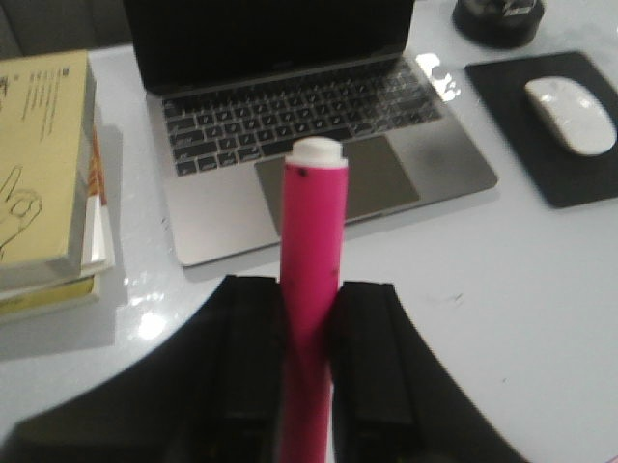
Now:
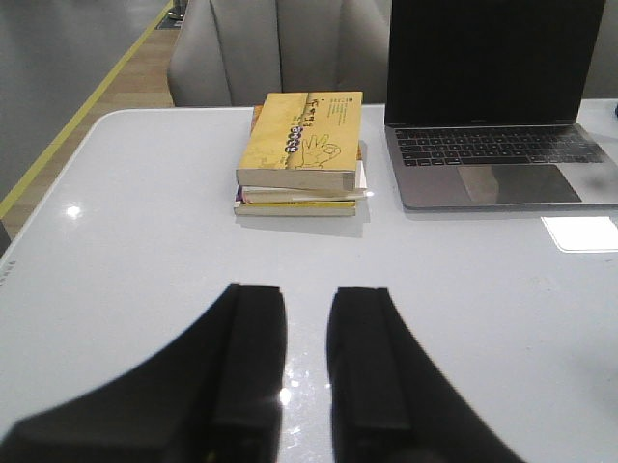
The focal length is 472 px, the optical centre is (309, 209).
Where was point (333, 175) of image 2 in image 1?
[28, 267]
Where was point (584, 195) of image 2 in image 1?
[422, 185]
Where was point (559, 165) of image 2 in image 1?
[389, 134]
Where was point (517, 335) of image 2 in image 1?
out of view
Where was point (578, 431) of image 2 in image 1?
out of view
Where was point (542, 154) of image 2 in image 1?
[367, 118]
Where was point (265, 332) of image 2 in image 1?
on the gripper
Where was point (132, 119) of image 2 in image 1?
out of view
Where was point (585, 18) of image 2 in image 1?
out of view
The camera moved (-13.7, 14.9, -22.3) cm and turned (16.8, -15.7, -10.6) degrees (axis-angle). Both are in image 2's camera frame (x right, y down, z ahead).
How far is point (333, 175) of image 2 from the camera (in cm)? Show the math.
Same point in image 1: (28, 267)
Lens distortion: small
Without the rotation = (28, 267) rotated by (-16.8, 15.7, 10.6) degrees = (153, 361)
Shift in y = 361 - 175 = 186 px
Pixels from centre = 361 - 209 = 152 px
Depth = (focal length * move down - pixels from centre * move ahead) / shift = (472 * 14.9 - 152 * (-22.3)) / 186 = (7032.8 - (-3389.6)) / 186 = 10422.4 / 186 = 56.0 cm
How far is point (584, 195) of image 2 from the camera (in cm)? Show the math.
Same point in image 1: (422, 185)
Lens distortion: small
Without the rotation = (422, 185) rotated by (-16.8, 15.7, 10.6) degrees = (569, 370)
Shift in y = 370 - 195 = 175 px
Pixels from centre = 370 - 209 = 161 px
Depth = (focal length * move down - pixels from centre * move ahead) / shift = (472 * 14.9 - 161 * (-22.3)) / 175 = (7032.8 - (-3590.3)) / 175 = 10623.1 / 175 = 60.7 cm
